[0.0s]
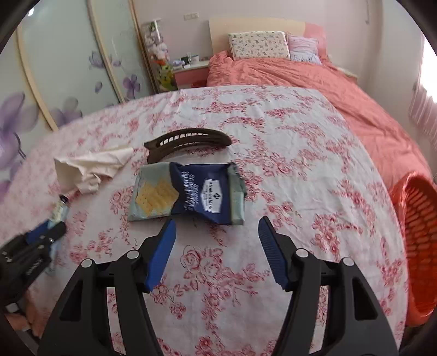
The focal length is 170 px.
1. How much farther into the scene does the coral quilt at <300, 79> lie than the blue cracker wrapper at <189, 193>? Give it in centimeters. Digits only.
89.6
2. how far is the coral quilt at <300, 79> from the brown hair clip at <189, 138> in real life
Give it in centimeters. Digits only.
129.8
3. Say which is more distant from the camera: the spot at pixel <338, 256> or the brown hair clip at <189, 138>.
brown hair clip at <189, 138>
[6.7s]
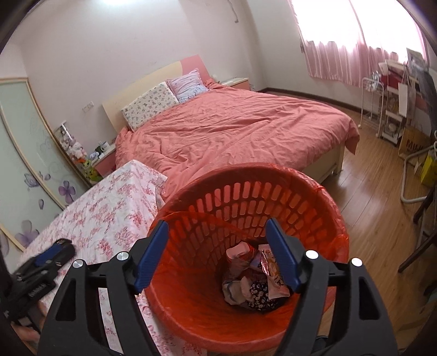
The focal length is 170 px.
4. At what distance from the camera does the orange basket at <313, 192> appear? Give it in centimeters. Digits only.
19.8
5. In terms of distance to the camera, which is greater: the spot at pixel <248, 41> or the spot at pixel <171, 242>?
spot at pixel <248, 41>
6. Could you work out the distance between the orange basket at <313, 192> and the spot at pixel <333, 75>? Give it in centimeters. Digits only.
224.0
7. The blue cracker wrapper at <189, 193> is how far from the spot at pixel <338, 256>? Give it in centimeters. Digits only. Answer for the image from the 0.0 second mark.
14.1
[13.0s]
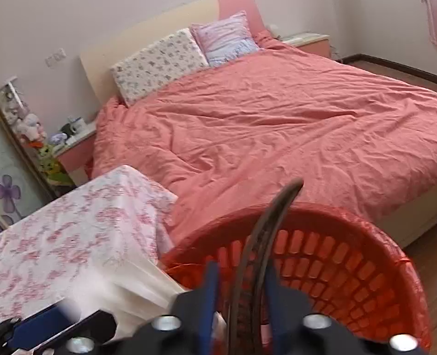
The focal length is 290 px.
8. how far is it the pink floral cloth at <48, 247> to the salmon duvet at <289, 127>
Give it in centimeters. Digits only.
81.6
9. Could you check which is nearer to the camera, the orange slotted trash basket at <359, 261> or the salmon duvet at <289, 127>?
orange slotted trash basket
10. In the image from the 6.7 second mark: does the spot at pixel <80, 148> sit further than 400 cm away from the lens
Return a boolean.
false
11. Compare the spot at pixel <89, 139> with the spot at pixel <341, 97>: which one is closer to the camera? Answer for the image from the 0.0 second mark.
spot at pixel <89, 139>
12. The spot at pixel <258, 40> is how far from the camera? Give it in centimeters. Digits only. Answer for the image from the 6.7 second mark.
206.3
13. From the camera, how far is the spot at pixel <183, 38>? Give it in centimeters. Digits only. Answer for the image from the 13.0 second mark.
195.7
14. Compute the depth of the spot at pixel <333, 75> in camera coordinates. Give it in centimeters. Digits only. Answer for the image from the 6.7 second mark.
144.0
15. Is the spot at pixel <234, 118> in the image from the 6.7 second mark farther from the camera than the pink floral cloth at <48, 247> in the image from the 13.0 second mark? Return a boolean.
true
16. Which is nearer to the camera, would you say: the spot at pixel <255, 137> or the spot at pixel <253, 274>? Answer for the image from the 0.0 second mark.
spot at pixel <253, 274>
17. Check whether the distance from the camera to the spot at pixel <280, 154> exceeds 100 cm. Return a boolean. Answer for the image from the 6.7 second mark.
false
